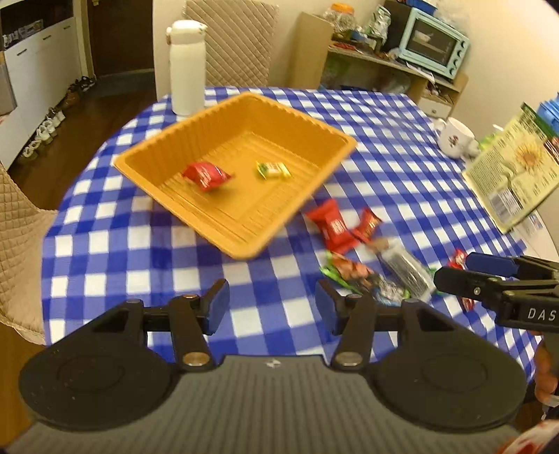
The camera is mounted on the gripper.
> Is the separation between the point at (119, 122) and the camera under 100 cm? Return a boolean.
False
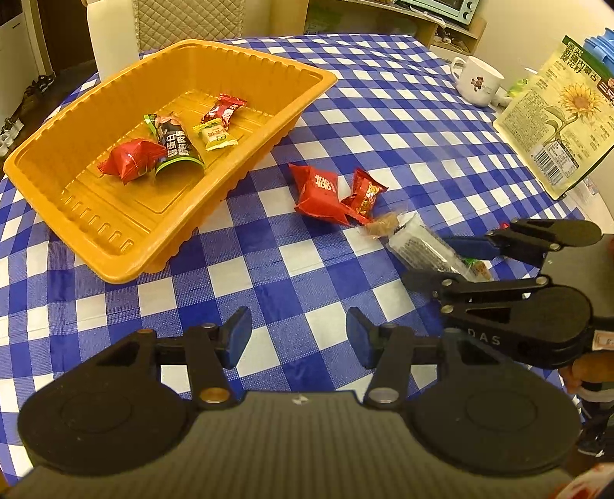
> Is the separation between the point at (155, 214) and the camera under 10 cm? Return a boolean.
False
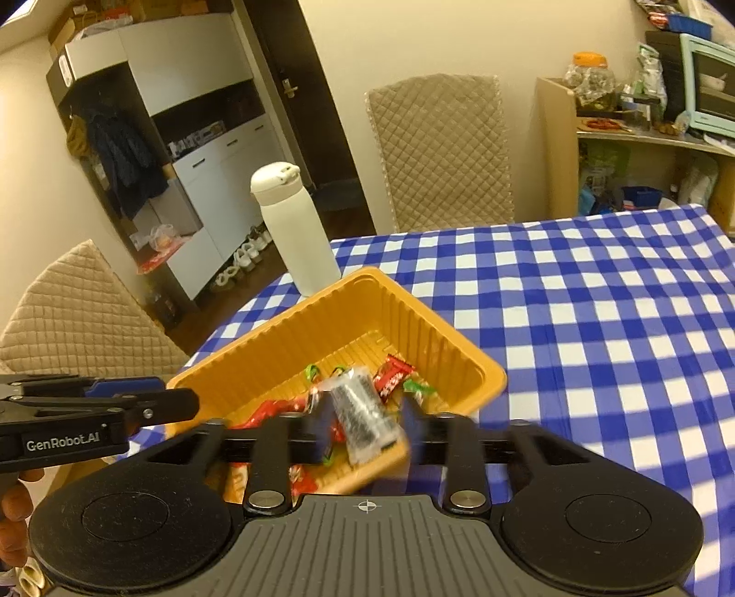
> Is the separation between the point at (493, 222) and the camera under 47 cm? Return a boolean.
False
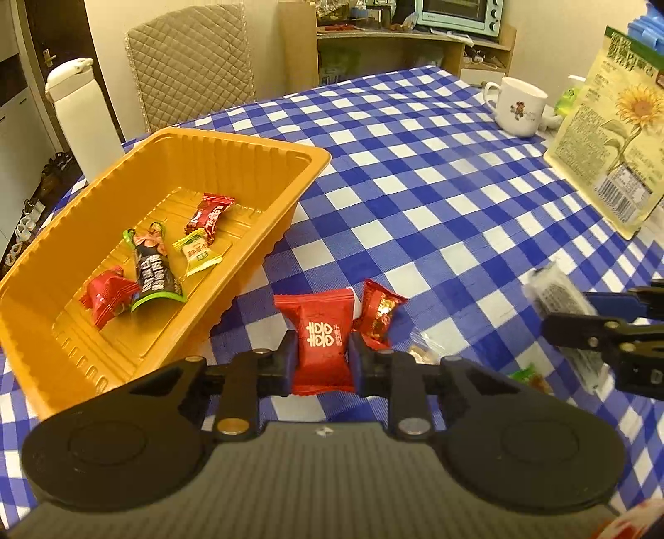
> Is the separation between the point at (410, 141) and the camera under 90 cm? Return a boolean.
True
